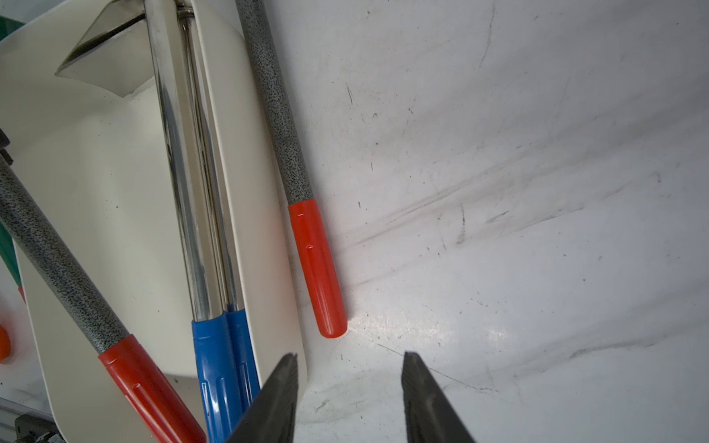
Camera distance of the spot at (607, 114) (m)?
0.178 metres
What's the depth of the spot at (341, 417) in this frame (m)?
0.262 metres
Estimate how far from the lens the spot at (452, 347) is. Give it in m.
0.225 metres
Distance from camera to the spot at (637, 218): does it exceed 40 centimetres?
no
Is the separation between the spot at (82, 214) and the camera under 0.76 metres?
yes
